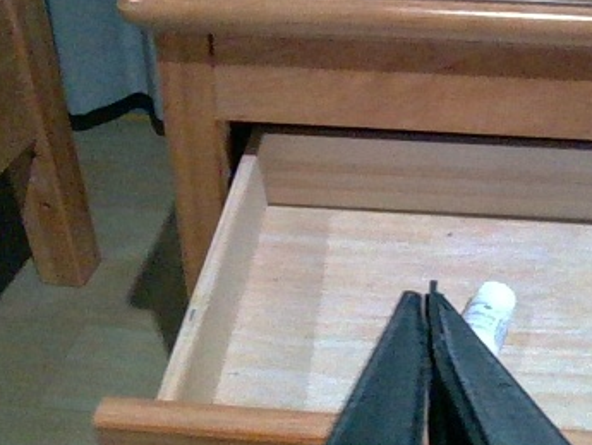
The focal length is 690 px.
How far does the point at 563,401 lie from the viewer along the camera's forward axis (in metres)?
0.376

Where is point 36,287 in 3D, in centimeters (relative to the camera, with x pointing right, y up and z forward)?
(-31.5, -7.8, 87.1)

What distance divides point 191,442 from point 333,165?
26.0 centimetres

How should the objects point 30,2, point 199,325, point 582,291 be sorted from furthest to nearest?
point 30,2, point 582,291, point 199,325

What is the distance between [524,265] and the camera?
0.459 meters

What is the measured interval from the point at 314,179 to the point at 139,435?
0.866ft

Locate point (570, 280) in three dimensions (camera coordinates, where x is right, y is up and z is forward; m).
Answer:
(0.183, -0.039, 0.445)

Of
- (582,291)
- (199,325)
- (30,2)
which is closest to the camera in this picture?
(199,325)

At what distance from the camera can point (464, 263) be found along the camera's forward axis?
1.522 ft

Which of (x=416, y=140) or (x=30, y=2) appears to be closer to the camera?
(x=416, y=140)

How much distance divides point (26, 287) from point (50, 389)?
161mm

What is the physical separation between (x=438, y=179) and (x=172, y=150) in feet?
0.620

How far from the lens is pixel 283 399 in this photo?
38.4cm

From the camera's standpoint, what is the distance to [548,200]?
1.579ft

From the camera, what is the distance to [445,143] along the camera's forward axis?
1.530 ft

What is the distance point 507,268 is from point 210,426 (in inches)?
10.12

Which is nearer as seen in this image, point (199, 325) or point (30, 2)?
point (199, 325)

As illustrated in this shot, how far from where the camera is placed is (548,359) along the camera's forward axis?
0.399m

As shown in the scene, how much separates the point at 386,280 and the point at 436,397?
1.223ft

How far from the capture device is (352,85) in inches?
17.20

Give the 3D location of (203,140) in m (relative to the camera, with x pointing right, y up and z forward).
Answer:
(-0.062, 0.057, 0.472)

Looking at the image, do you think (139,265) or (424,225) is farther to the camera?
(139,265)

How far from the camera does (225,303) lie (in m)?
0.406
